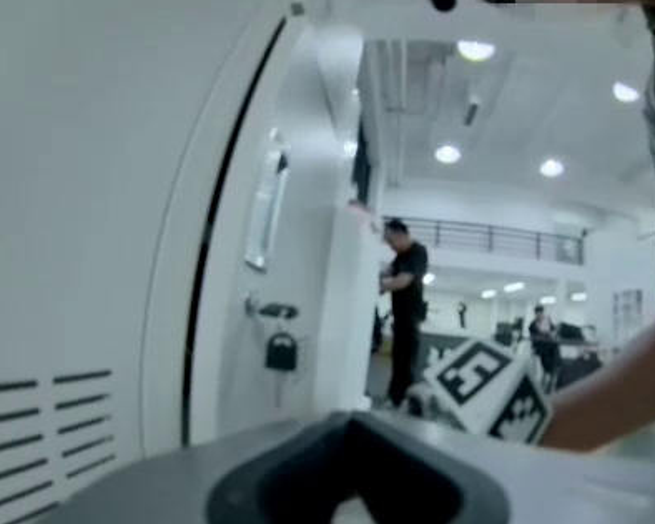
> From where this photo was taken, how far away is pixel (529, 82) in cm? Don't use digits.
two hundred seventy-one centimetres
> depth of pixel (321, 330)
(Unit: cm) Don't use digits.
thirty-seven centimetres
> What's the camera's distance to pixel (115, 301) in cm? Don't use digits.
ten centimetres
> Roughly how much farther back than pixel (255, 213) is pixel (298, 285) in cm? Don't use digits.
eleven centimetres
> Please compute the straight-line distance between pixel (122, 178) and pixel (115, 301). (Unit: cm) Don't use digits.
five centimetres
